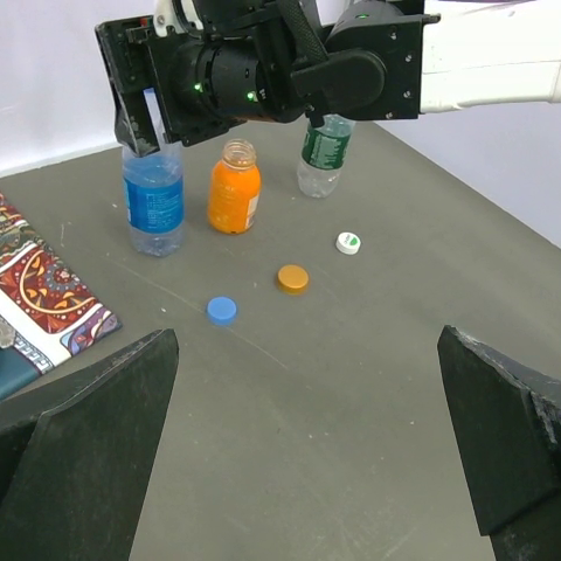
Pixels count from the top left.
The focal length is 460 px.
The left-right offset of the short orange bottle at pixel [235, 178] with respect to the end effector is 8.6 centimetres left.
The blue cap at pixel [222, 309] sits 37.6 centimetres from the gripper's fingertips.
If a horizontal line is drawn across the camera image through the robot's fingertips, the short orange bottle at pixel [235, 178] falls above it.
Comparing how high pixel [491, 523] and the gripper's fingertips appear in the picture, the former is lower.
